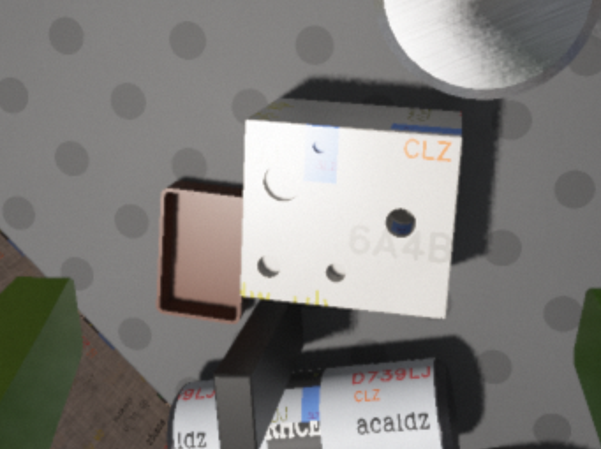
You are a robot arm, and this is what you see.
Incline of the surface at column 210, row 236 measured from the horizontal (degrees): 0 degrees
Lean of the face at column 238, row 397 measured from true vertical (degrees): 90 degrees
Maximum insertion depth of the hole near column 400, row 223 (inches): 0.9 inches
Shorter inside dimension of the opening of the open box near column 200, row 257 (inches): 1.6 inches
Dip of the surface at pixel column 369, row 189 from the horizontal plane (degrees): 0 degrees
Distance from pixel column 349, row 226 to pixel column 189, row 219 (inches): 4.3 inches
